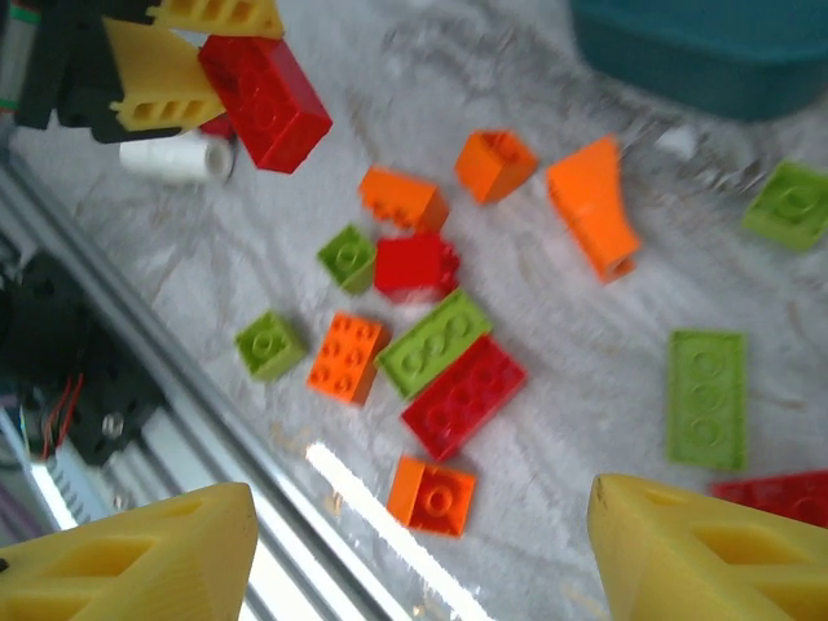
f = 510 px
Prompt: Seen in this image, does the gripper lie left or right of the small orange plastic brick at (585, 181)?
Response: Left.

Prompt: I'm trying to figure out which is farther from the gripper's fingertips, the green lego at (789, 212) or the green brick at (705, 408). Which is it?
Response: The green lego.

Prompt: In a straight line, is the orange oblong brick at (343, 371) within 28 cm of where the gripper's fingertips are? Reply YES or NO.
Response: YES.

